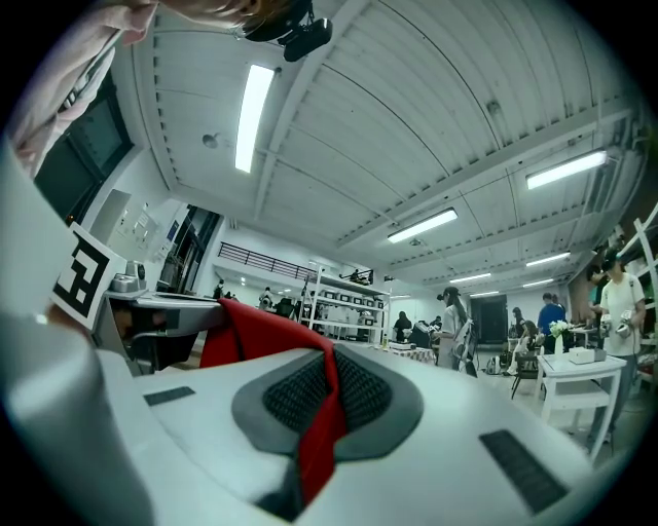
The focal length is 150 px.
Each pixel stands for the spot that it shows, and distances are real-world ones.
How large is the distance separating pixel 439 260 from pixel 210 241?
7.901 metres

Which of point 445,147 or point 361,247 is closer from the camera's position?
point 445,147

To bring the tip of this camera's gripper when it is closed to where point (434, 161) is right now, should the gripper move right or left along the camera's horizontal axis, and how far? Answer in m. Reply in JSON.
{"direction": "right", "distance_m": 1.237}

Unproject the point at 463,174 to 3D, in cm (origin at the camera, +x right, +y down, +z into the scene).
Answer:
(160.3, -108.1, 140.7)

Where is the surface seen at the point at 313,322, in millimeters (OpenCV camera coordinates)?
(-332, 1022, 2511)

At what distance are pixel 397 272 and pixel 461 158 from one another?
3.714 metres

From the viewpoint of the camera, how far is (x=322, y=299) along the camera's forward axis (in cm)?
274.0

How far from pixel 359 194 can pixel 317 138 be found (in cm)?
104.6

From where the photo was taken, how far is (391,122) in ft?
3.945

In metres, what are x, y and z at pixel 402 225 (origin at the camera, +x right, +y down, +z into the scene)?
(1.333, -0.698, 2.765)

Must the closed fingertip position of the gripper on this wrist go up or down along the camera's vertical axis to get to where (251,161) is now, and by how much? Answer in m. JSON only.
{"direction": "up", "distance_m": 1.185}

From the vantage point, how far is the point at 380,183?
1997 millimetres

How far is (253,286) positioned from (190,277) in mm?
2564

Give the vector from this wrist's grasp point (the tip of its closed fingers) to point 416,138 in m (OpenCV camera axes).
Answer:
(0.919, -1.397, 1.178)

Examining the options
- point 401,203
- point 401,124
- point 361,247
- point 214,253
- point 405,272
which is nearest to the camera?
point 401,124

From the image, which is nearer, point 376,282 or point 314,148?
point 314,148

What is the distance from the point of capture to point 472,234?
2.480 metres

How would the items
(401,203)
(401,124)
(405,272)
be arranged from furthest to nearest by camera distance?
(405,272)
(401,203)
(401,124)

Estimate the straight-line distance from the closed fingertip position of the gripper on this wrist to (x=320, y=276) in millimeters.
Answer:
2682

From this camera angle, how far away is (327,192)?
2318 millimetres

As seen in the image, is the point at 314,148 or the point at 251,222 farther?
the point at 251,222

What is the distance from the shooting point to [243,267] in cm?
547.2

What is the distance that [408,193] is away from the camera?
204.8 cm

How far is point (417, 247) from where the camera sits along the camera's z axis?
336.3 centimetres

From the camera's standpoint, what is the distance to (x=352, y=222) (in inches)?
116.46

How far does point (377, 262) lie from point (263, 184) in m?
3.489

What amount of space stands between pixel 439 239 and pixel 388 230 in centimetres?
117.9
